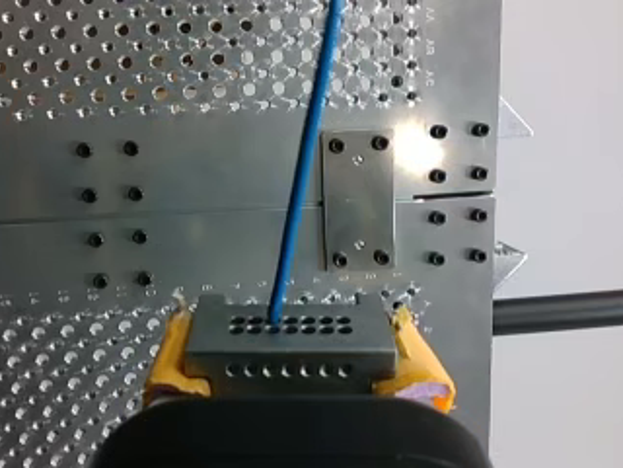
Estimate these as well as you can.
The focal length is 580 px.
### what depth is pixel column 586, row 24 at
435 mm

### How far into the scene is pixel column 405, row 291, counting from the camera?
437 mm

### Pixel column 143, row 348 — depth?
418 mm

### Tell me which of pixel column 530, row 381 and pixel column 468, row 71 sits nearer to the lens.
Pixel column 468, row 71

### Tell me the distance from the viewpoint to pixel column 542, row 41.
434 mm

### what depth is pixel column 349, row 236 at
419 mm

